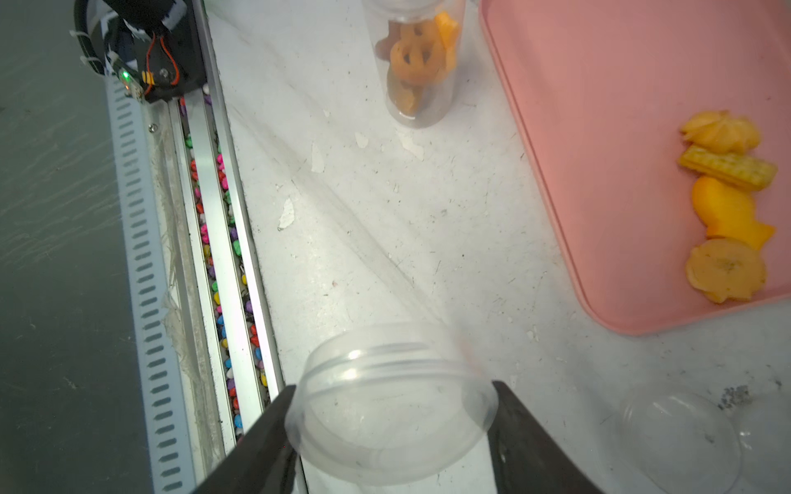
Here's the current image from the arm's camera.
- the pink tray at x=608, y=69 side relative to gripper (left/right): right
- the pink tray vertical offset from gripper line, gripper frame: 10 centimeters up
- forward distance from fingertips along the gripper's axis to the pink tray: 22 centimeters
